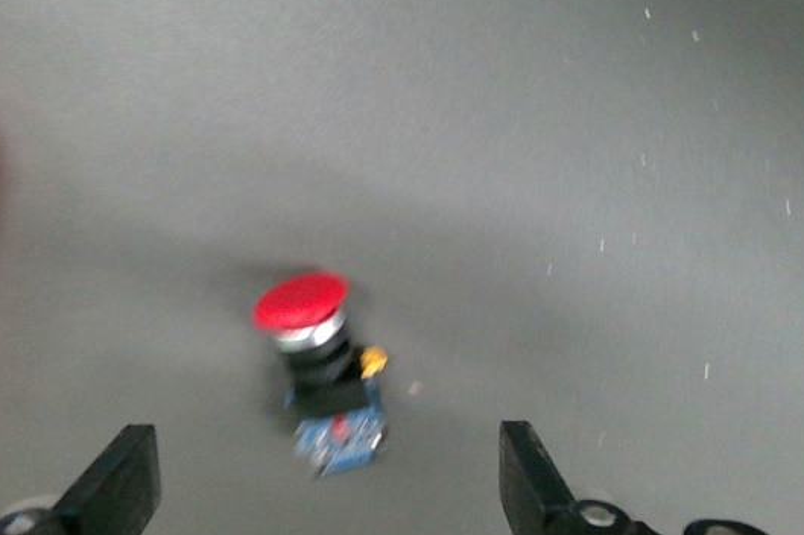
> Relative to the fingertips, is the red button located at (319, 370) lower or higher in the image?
higher
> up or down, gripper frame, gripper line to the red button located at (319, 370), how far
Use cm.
0.4 cm up
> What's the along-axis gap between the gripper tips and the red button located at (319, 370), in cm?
6.9 cm
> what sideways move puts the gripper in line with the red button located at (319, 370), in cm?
0.9 cm to the left
